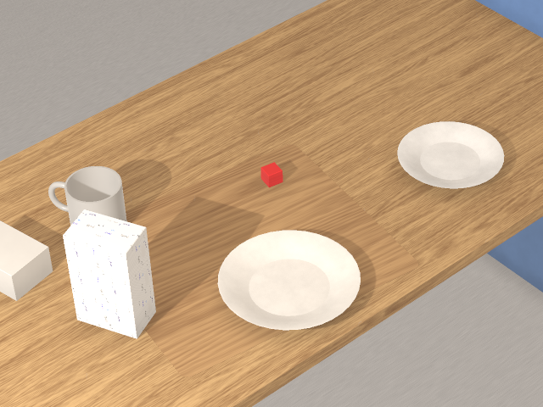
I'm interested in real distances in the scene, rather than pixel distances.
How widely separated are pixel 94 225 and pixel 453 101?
77.6 cm

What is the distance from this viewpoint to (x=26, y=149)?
2.378 m

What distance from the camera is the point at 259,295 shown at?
6.861 feet

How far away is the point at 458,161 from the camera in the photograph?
2.316 metres

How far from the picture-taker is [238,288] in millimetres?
2095

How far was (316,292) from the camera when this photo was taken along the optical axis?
2092 millimetres

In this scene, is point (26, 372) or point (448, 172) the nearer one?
point (26, 372)

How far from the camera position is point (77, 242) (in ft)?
6.398

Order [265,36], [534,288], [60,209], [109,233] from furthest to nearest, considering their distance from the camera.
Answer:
[534,288], [265,36], [60,209], [109,233]

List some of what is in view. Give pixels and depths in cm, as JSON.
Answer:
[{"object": "mug", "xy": [92, 191], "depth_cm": 223.5}, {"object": "box", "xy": [110, 273], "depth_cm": 196.3}]

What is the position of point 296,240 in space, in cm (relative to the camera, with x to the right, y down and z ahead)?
(3.9, 5.8, 216.3)

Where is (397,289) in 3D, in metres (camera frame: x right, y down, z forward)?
(0.191, 0.130, 2.099)

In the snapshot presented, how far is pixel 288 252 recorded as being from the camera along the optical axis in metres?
2.155

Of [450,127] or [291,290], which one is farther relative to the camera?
[450,127]

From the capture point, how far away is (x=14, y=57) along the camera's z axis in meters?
3.642

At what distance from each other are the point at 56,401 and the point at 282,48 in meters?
0.908

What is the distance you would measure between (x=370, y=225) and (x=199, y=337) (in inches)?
13.96

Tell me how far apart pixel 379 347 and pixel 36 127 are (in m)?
1.099
